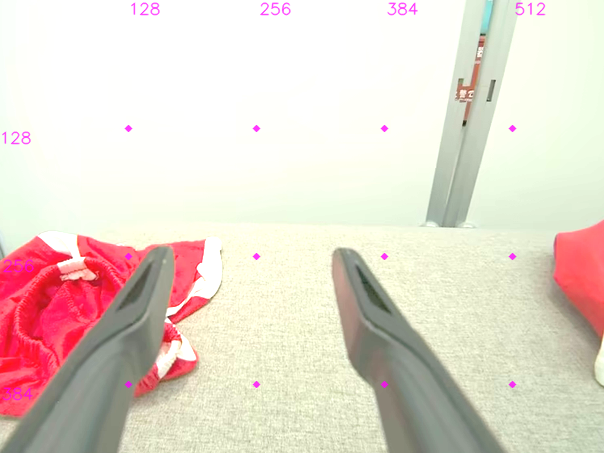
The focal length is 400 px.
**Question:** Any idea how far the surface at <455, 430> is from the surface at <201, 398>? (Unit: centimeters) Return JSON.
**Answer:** {"estimate_cm": 20.9}

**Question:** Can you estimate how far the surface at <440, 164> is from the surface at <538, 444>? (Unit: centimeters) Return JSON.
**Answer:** {"estimate_cm": 58.9}

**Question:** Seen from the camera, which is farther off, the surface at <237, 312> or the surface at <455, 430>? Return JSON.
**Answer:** {"estimate": "surface at <237, 312>"}

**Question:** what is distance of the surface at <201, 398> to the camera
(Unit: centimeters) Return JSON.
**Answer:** {"estimate_cm": 24.0}

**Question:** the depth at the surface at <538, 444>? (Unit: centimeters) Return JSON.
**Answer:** {"estimate_cm": 23.3}

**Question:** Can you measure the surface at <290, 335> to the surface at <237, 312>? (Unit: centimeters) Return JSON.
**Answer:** {"estimate_cm": 4.8}

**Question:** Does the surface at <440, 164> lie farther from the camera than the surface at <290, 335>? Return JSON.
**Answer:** {"estimate": true}

